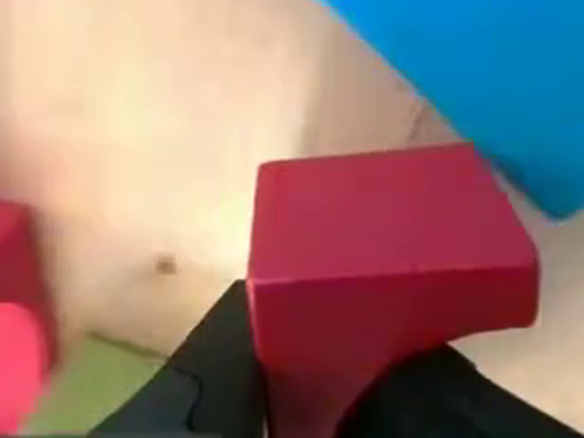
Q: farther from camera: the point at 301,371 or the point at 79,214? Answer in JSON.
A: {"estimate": "point at 79,214"}
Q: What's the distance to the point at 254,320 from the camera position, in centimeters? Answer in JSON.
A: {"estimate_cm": 7.6}
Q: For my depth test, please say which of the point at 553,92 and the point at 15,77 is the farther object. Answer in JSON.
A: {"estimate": "point at 15,77"}
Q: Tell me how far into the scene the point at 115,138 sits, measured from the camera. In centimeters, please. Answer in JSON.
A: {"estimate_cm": 12.0}
